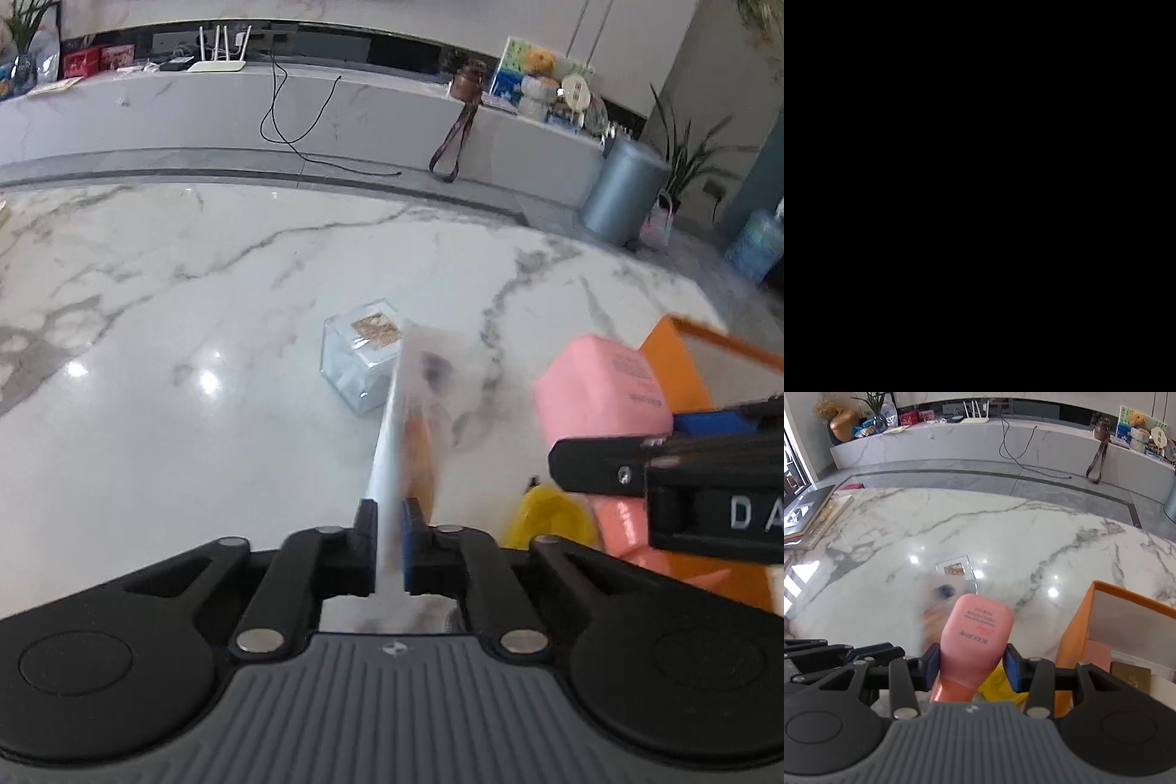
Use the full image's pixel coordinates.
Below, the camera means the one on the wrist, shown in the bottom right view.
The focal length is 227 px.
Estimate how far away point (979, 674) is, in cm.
13.0
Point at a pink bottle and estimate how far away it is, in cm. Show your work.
Pixel: (977, 633)
Opposite edges: (940, 643), (998, 663)
Apparent size = √((998 − 940)² + (663 − 643)²) = 61 px
True size ≈ 3.7 cm
Depth = focal length × true size ÷ apparent size = 227 × 3.7 ÷ 61 = 13.8 cm
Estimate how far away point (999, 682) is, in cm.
23.6
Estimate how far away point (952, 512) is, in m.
0.453
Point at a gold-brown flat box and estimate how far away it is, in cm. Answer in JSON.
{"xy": [1129, 676], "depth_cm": 19.3}
